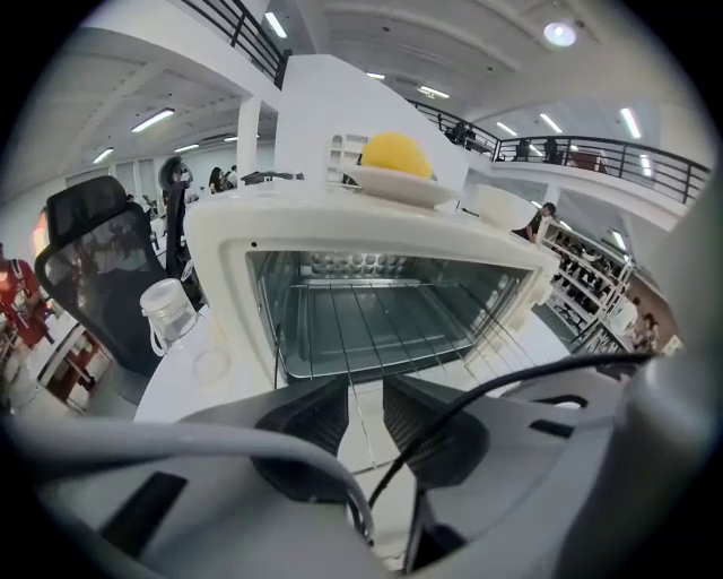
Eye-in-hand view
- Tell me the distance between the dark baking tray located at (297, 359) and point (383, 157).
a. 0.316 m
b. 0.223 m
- b. 0.223 m
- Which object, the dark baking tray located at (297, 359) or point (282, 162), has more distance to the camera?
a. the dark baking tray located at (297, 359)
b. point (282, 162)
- b. point (282, 162)
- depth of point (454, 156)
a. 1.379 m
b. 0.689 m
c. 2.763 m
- c. 2.763 m
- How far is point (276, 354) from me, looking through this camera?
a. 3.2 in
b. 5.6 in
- b. 5.6 in
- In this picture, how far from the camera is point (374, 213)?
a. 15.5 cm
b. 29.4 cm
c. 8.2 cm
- c. 8.2 cm
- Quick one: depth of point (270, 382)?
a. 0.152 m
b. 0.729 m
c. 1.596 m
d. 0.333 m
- a. 0.152 m
